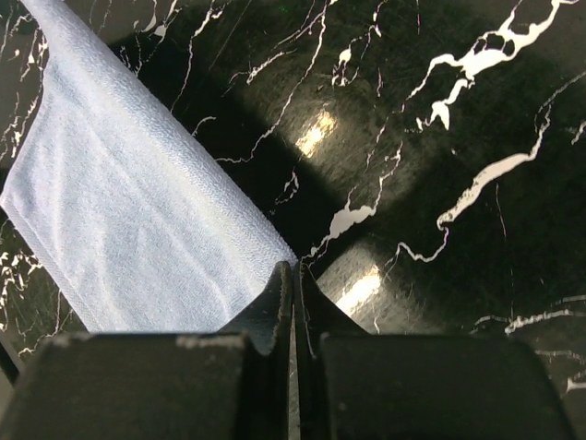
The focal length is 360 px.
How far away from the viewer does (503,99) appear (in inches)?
6.19

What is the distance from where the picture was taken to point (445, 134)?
169 mm

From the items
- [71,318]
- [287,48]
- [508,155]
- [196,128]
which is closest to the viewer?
[508,155]

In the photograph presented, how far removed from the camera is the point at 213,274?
0.226 m

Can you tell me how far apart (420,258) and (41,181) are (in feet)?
1.016

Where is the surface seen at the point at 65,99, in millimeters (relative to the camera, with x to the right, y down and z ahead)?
(-173, -92, 275)

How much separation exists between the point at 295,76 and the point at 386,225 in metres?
0.095

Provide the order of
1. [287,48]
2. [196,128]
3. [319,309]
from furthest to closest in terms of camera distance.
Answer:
[196,128], [287,48], [319,309]

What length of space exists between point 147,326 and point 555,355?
25.1 centimetres

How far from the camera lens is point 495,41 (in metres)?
0.156

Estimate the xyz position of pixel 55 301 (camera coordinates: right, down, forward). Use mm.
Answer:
(-219, 75, 332)

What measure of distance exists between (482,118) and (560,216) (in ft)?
0.178

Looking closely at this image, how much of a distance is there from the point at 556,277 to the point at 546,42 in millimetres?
100

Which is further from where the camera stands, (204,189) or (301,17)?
(301,17)

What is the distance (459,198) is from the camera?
17.0cm

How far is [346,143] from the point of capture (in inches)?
7.53

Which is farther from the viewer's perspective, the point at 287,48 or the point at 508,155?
the point at 287,48

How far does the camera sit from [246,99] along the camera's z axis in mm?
215

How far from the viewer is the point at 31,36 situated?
29.9 centimetres

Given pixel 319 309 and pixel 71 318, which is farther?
pixel 71 318

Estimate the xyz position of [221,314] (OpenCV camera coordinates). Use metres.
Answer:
(-0.046, 0.060, 0.229)

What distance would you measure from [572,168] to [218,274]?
0.188 meters

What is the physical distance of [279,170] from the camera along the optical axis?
0.211 metres
